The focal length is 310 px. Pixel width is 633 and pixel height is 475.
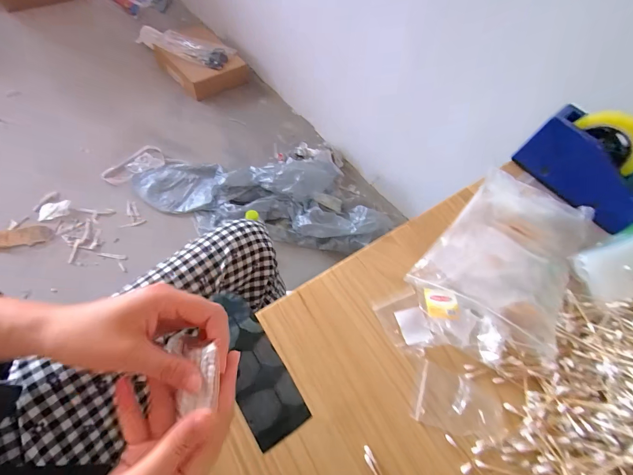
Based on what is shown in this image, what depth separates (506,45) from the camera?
0.932 m

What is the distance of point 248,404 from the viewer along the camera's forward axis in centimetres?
33.4

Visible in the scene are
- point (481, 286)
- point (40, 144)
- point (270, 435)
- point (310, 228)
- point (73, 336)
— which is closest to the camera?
point (73, 336)

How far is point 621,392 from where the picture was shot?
13.32 inches

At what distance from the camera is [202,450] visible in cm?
20.9

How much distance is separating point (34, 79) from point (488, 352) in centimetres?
178.9

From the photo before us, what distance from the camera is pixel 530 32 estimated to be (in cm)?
87.4

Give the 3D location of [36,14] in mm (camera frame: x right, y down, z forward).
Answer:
(-1286, -1022, 1425)

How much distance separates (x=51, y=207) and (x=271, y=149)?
0.758m

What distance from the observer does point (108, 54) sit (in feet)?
4.339

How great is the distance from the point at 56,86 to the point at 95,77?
0.148 meters

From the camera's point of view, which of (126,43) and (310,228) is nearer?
(310,228)

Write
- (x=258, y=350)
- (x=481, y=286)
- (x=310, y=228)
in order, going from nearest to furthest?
(x=258, y=350), (x=481, y=286), (x=310, y=228)

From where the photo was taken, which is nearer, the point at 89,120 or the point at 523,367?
the point at 523,367

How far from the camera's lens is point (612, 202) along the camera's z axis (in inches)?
18.70

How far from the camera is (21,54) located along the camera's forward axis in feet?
4.283

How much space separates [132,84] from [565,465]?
1662mm

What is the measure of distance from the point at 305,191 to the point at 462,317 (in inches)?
25.89

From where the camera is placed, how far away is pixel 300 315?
15.33 inches

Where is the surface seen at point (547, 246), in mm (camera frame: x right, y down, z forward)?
(330, 12, 443)

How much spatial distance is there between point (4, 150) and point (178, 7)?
105.2cm

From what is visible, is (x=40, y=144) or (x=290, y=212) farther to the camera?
(x=40, y=144)

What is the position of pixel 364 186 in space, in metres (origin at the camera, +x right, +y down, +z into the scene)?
(0.182, -0.192, 1.170)
